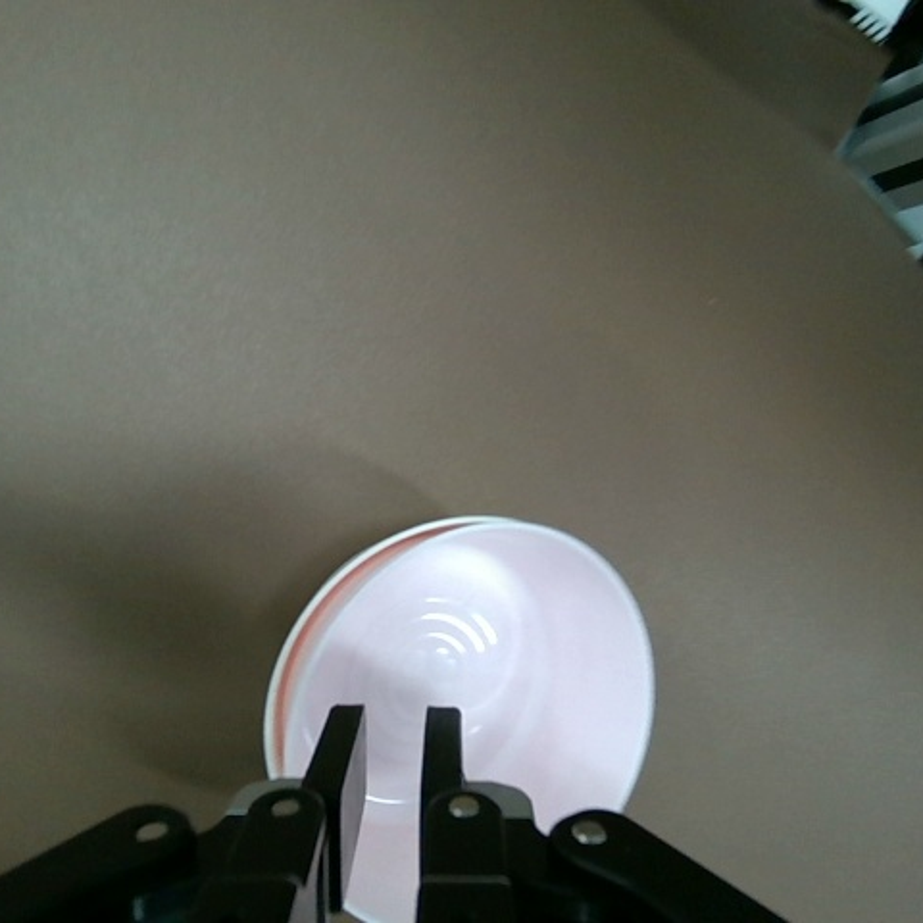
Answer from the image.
### How far forward until the jaws are level with the pink bowl located at (497, 652)?
about 9.9 cm

### What lateral offset do the fingertips have to make up to be aligned with the pink bowl located at (497, 652)?
right by 2.9 cm

